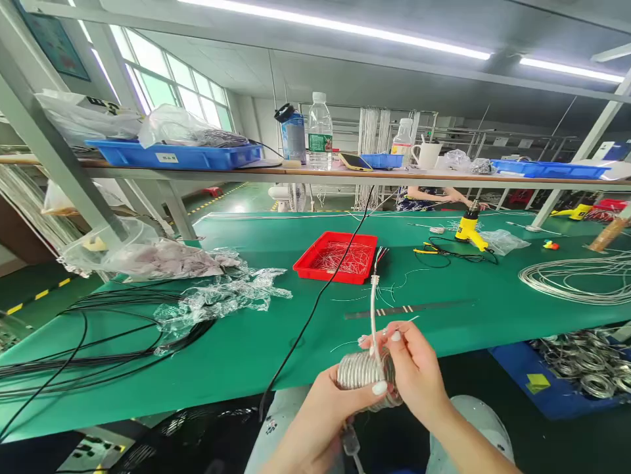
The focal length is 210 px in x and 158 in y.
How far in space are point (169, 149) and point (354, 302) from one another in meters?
0.630

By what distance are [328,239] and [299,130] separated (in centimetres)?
56.2

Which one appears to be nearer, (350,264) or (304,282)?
(304,282)

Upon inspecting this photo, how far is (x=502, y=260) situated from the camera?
0.773 metres

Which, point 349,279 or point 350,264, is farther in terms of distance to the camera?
point 350,264

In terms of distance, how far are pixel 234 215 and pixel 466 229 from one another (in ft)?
4.349

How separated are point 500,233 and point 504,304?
685mm

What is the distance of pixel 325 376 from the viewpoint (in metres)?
0.256

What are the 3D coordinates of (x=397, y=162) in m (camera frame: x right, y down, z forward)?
(0.262, -0.317, 0.638)

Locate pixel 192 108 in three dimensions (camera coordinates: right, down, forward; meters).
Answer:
(-2.171, -3.121, 4.485)

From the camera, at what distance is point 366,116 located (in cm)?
213.6

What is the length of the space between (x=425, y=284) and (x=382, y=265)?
0.186 m

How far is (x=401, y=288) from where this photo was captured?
645 millimetres

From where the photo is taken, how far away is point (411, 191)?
1456 millimetres

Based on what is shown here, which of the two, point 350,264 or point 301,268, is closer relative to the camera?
point 301,268

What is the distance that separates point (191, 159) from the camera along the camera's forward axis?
0.515 m

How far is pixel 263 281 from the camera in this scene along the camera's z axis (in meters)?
0.732

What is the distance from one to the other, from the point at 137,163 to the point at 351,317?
658mm

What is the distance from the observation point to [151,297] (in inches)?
29.28

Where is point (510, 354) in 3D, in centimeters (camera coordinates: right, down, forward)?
(99.8, 81.1, 90.0)

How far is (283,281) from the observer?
28.91 inches
